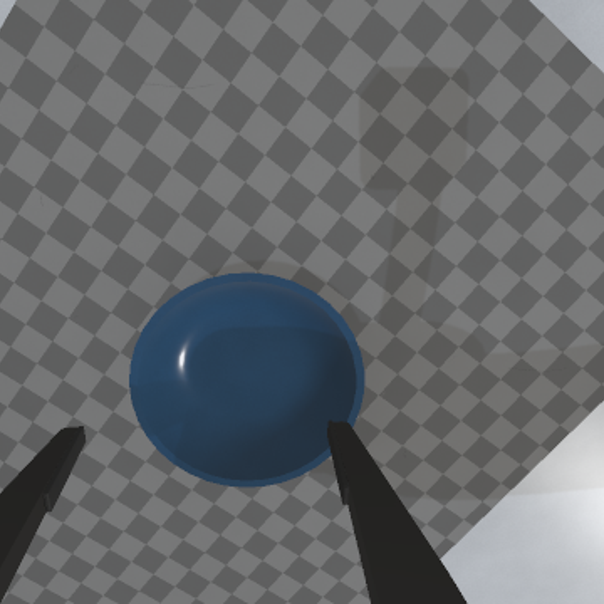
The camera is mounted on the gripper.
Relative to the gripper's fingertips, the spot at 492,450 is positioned 114 mm right, 44 mm down and 47 mm forward.
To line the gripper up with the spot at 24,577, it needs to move 89 mm left.
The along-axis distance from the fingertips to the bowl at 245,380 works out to 46 mm.
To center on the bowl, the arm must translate right.
